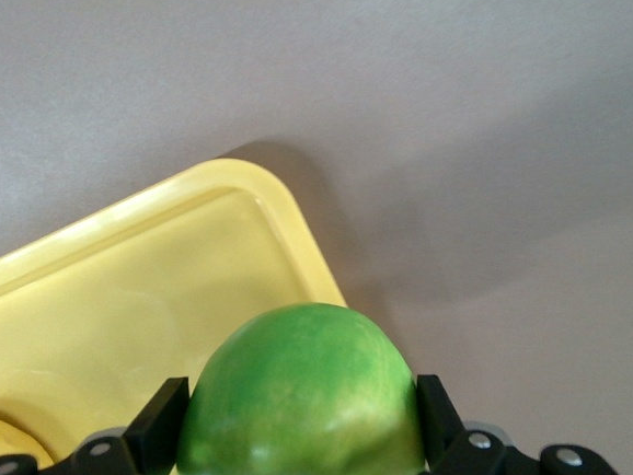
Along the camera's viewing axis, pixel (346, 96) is 224 mm out.
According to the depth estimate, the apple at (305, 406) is 118 mm from the camera.
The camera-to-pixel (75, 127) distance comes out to 236 mm.
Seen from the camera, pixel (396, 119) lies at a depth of 228 mm.
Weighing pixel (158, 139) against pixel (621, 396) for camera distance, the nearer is pixel (158, 139).
